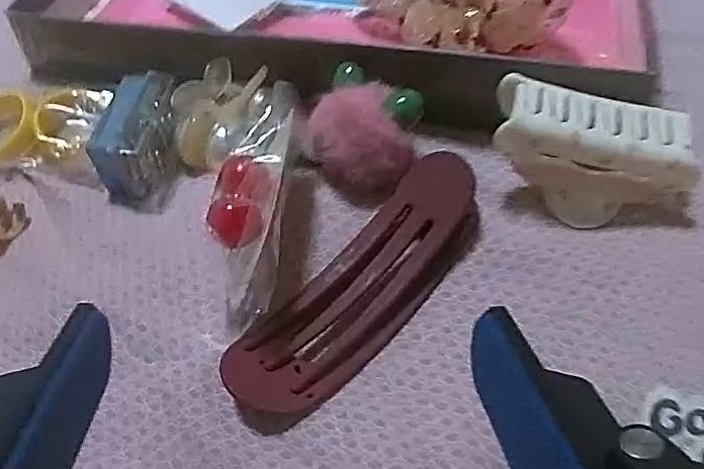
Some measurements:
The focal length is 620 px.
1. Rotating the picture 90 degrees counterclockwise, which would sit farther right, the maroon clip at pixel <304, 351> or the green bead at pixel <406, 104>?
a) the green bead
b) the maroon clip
b)
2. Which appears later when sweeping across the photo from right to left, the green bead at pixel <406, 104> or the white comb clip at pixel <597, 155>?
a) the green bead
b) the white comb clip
a)
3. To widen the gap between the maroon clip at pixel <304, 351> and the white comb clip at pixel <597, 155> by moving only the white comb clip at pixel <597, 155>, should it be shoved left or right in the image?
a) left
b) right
b)
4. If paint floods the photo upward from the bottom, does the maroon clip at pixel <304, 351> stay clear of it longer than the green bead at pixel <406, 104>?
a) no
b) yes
a)
